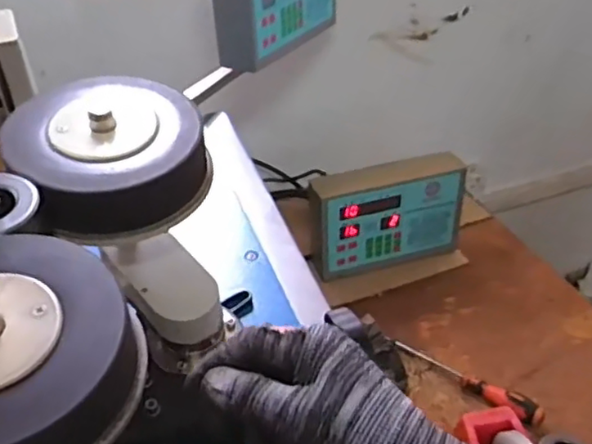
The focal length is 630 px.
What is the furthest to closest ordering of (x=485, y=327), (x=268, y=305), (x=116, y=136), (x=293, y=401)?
1. (x=485, y=327)
2. (x=268, y=305)
3. (x=116, y=136)
4. (x=293, y=401)

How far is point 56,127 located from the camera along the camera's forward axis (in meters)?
0.436

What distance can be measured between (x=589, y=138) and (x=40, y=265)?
1.283 metres

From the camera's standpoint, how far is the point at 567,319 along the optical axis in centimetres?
87.2

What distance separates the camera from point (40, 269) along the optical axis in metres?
0.336

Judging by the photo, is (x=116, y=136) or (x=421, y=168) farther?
(x=421, y=168)

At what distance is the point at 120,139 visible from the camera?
429 millimetres

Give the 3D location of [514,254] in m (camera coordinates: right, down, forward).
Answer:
(0.346, 0.054, 0.995)

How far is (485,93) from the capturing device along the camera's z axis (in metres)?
1.317

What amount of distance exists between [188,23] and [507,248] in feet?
1.936

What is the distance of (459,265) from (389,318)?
15.9 cm

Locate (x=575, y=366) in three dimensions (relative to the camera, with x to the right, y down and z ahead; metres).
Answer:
(0.366, 0.191, 0.810)

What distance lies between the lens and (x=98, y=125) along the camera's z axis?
0.428 meters

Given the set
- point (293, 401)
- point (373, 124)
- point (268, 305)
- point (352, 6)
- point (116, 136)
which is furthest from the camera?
point (373, 124)

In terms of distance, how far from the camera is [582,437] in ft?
2.444

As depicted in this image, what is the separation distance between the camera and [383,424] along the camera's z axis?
0.944ft

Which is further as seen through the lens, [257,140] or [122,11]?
[257,140]

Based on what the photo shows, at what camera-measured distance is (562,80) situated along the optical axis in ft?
4.369

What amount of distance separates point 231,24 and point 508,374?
0.564m

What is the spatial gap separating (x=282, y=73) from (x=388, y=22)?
0.196 m

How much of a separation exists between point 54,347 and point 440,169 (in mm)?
701

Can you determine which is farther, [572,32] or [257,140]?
[572,32]

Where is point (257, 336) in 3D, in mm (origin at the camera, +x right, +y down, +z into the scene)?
(-20, 62, 331)
